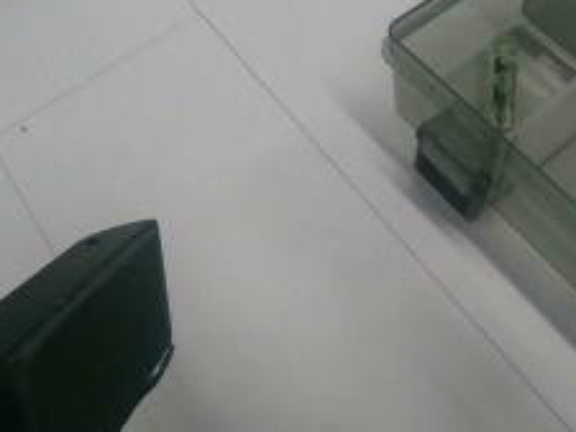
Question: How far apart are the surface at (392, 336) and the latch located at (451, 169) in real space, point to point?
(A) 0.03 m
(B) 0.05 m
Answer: B

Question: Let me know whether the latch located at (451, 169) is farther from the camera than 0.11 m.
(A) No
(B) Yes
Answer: B

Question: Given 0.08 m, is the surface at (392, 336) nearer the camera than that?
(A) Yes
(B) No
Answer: B

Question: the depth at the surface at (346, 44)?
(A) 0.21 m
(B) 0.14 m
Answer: A

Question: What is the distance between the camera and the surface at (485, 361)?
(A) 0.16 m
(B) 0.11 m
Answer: A

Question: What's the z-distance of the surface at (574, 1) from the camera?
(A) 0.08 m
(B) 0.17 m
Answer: B

